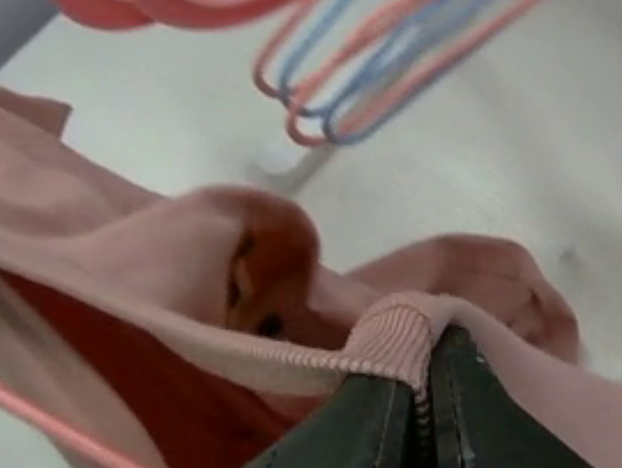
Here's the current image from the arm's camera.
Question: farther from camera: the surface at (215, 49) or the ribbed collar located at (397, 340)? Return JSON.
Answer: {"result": "surface at (215, 49)"}

